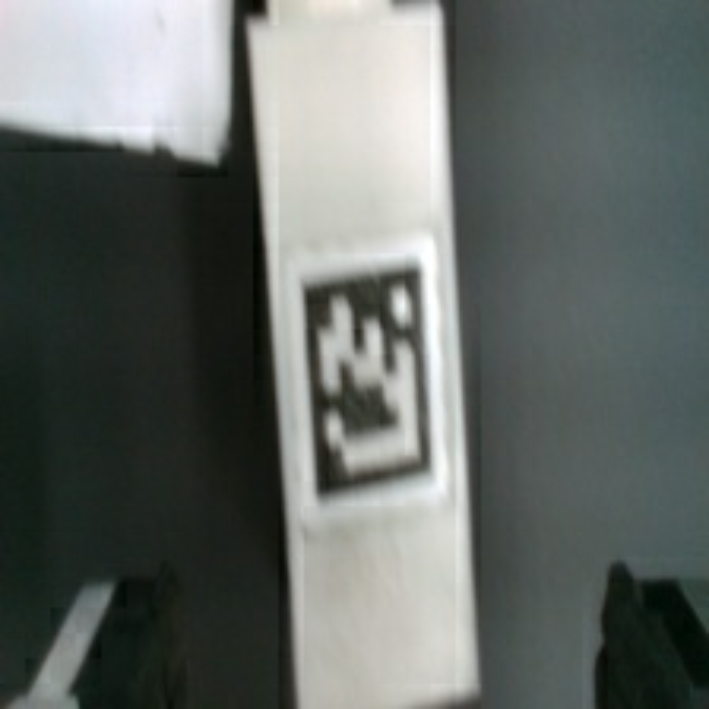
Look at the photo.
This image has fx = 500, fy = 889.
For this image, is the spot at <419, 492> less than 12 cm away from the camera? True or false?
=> True.
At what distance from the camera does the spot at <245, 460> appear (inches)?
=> 4.3 in.
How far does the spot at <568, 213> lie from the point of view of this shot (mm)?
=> 116 mm.
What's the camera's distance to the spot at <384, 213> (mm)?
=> 80 mm.
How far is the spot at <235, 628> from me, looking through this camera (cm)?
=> 11.0 cm.
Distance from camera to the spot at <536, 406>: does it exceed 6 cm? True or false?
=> True.
